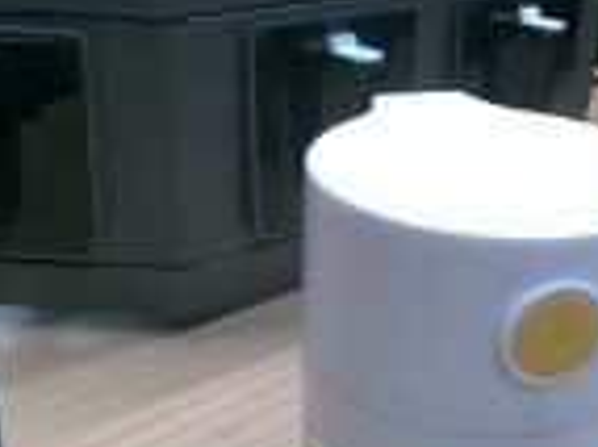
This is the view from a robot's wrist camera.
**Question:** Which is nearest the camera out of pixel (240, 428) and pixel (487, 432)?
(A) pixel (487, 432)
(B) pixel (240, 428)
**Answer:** A

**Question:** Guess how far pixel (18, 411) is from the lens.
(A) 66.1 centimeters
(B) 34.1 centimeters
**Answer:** B

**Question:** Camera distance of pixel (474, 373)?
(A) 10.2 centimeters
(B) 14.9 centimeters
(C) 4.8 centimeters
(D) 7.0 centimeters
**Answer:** B

